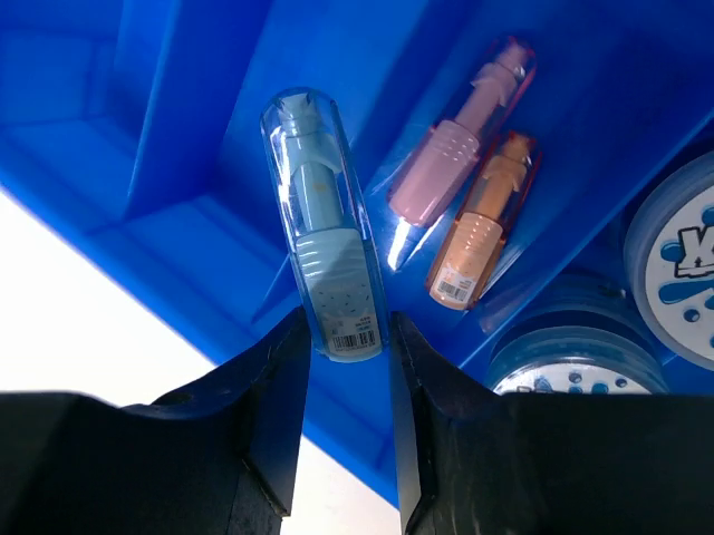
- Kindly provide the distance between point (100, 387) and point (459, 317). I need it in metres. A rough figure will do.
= 0.35
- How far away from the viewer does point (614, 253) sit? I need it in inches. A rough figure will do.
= 7
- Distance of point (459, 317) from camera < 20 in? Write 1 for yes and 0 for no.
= 1
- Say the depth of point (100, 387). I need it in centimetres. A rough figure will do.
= 40
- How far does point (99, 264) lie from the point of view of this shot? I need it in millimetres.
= 194
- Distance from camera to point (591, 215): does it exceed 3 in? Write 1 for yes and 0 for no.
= 1
